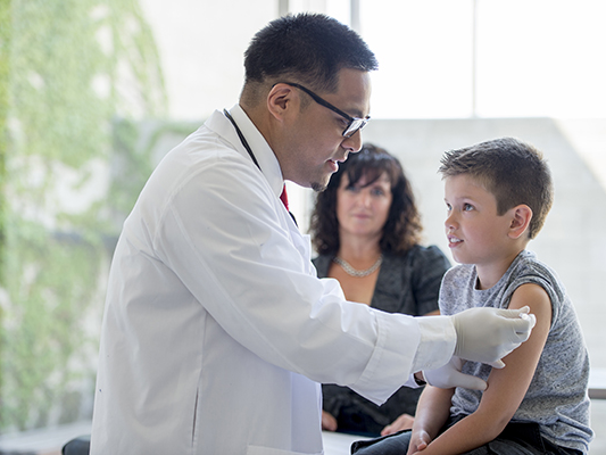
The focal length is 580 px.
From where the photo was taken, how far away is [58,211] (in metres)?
3.08

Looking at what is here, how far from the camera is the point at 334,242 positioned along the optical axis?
2329 millimetres

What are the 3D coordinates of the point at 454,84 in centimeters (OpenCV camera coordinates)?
(65, -62, 250)

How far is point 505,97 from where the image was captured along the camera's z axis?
96.7 inches

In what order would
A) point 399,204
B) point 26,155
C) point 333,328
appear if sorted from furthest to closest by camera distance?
point 26,155, point 399,204, point 333,328

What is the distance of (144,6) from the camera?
314cm

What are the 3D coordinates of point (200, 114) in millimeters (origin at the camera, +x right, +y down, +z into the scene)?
(-560, -619, 3148)

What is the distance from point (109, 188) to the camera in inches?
124

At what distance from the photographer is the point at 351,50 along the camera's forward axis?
1391 millimetres

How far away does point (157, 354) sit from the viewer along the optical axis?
3.98 feet

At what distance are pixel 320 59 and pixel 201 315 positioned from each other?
0.65 meters

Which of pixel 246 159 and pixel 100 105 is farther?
pixel 100 105

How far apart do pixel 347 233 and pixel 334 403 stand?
2.17 feet

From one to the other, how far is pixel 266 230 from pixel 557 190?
1697mm

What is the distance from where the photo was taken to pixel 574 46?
7.78ft

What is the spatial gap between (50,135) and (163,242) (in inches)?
87.4

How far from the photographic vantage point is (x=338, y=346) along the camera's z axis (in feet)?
3.65

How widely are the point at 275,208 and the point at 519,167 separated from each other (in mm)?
557

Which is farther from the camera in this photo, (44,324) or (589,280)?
(44,324)

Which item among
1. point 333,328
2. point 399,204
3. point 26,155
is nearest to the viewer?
point 333,328

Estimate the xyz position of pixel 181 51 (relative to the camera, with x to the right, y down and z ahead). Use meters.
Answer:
(-0.67, -0.96, 3.15)

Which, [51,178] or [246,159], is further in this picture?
[51,178]

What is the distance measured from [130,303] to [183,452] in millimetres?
330
